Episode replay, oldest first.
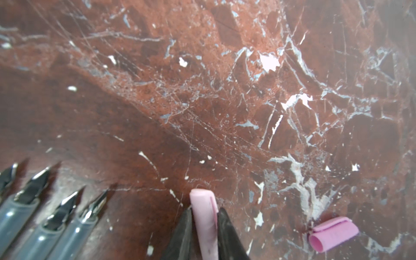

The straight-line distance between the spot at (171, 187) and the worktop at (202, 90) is 6.6 centimeters.
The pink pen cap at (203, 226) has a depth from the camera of 9.5 centimeters.
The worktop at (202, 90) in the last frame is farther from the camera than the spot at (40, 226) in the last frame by 4.0 centimeters.
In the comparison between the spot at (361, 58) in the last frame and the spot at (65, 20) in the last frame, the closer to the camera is the spot at (65, 20) in the last frame.
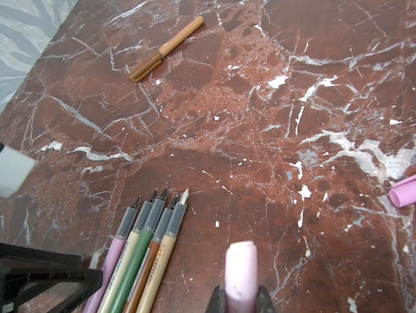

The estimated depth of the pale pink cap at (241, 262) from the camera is 8.1 centimeters.
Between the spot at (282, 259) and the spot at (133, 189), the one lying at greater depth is the spot at (133, 189).
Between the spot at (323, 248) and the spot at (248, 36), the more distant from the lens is the spot at (248, 36).
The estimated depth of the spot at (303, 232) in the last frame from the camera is 16.3 centimeters.
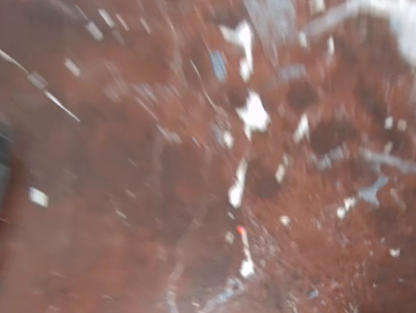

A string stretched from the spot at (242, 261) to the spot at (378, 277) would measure 4.3 centimeters.
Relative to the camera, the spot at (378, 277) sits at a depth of 11.0 centimeters.
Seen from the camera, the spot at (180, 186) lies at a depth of 14.1 centimeters.
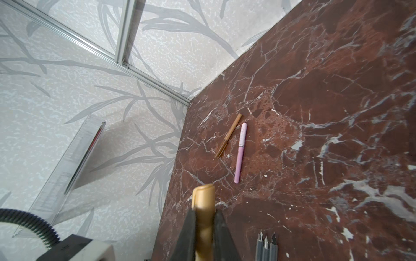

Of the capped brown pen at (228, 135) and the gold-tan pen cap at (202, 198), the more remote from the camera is the capped brown pen.
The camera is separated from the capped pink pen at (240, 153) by 35.2 centimeters.
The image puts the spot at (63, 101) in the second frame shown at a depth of 41.8 centimeters.
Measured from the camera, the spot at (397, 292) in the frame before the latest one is 10.7 centimeters away.
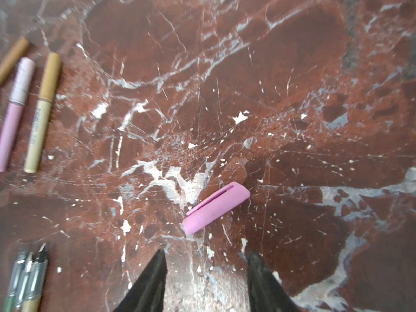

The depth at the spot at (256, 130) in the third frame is 13.5 centimeters.
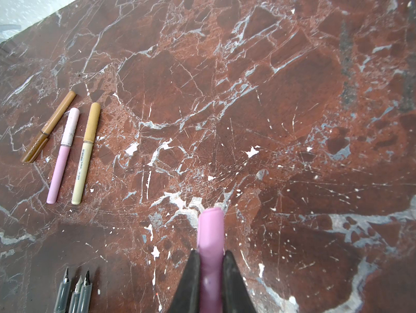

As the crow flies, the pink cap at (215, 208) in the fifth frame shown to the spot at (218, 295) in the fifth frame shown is 6.3 centimeters.
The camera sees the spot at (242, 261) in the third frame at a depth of 12.7 centimeters.
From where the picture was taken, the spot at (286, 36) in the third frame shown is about 13.8 centimeters away.
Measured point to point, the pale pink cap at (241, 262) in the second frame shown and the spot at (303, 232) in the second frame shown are 10.5 centimeters apart.
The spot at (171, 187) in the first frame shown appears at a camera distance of 9.5 centimeters.
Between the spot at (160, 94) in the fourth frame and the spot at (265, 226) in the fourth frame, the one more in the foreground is the spot at (265, 226) in the fourth frame.
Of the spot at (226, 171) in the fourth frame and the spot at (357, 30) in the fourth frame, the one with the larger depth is the spot at (226, 171) in the fourth frame.
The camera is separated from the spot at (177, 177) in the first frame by 9.7 centimeters.
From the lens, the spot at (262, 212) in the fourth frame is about 26.7 centimeters away.
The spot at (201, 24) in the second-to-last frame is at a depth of 18.9 centimeters.
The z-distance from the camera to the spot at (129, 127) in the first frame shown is 8.8 centimeters.
